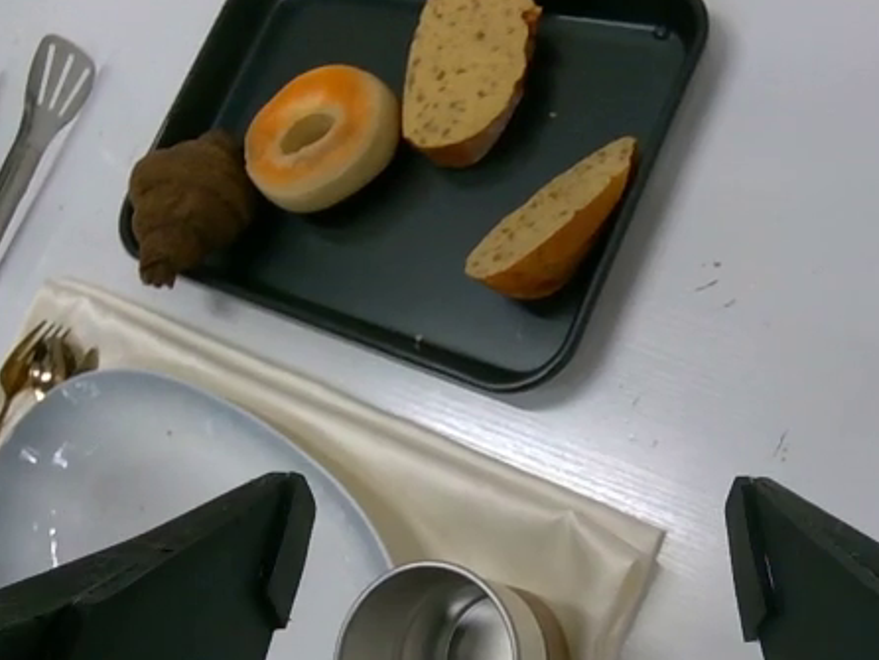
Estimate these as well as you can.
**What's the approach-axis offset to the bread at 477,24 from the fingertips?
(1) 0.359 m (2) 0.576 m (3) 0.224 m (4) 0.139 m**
1

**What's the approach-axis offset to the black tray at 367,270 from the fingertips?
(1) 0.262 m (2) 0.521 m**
1

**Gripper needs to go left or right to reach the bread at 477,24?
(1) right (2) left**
2

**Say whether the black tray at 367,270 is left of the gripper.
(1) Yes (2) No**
1

